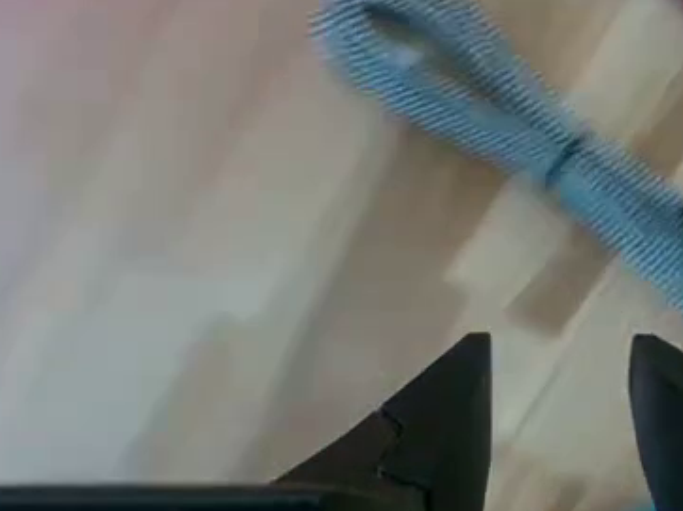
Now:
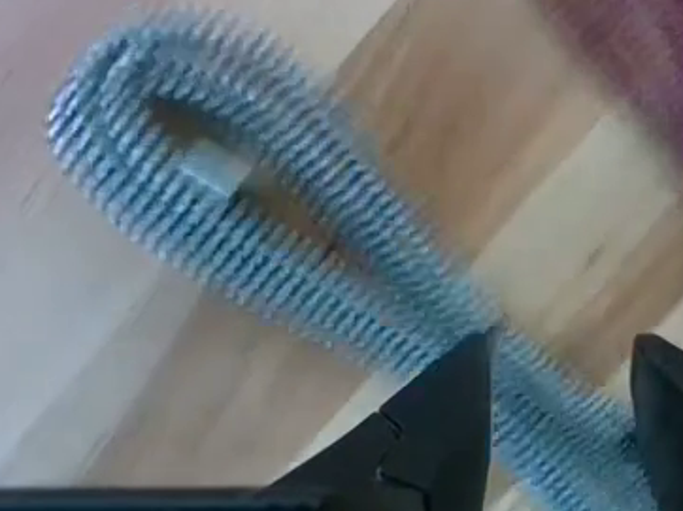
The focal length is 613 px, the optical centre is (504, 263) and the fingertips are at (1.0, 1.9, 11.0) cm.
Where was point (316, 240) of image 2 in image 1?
[467, 87]
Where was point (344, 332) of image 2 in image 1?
[490, 147]
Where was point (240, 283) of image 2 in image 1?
[426, 117]
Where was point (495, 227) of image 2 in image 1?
[577, 69]
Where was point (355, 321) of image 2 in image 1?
[498, 134]
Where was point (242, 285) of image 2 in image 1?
[427, 119]
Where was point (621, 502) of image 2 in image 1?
out of view
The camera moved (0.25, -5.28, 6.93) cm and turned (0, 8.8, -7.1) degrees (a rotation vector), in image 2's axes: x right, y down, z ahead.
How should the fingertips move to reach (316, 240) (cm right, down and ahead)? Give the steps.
Same point in image 1: (467, 87)
Lens distortion: small
Corrected for the turn = (467, 87) rotated by (0, -8.8, 7.1) degrees = (394, 75)
Shift in y = 75 − 240 = -165 px
Pixels from centre = 75 − 263 = -188 px
Depth = (focal length × move down − pixels from centre × move ahead) ÷ shift = (613 × (-5.28) − (-188) × 6.93) ÷ (-165) = (-3236.64 − (-1302.84)) ÷ (-165) = -1933.8 ÷ (-165) = 11.7 cm
Right of the camera = (x − centre x) × depth ÷ focal length = (316 − 504) × 11.7 ÷ 613 = -3.6 cm
Down from the camera = (y − centre y) × depth ÷ focal length = (240 − 263) × 11.7 ÷ 613 = -0.4 cm
Offset = (right, down, depth) − fingertips = (-3.6, -0.4, 11.7) − (1.0, 1.9, 11.0) = (-4.6, -2.3, 0.7) cm
If I closed now, would that point be between the fingertips? no
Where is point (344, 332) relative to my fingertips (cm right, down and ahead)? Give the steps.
Same point in image 1: (490, 147)
Lens distortion: small
Corrected for the turn = (490, 147) rotated by (0, -8.8, 7.1) degrees = (410, 139)
Shift in y = 139 − 332 = -193 px
Pixels from centre = 139 − 263 = -124 px
Depth = (focal length × move down − pixels from centre × move ahead) ÷ shift = (613 × (-5.28) − (-124) × 6.93) ÷ (-193) = (-3236.64 − (-859.32)) ÷ (-193) = -2377.32 ÷ (-193) = 12.3 cm
Right of the camera = (x − centre x) × depth ÷ focal length = (344 − 504) × 12.3 ÷ 613 = -3.2 cm
Down from the camera = (y − centre y) × depth ÷ focal length = (332 − 263) × 12.3 ÷ 613 = 1.4 cm
Offset = (right, down, depth) − fingertips = (-3.2, 1.4, 12.3) − (1.0, 1.9, 11.0) = (-4.2, -0.5, 1.3) cm
If I closed now, would that point be between the fingertips? maybe
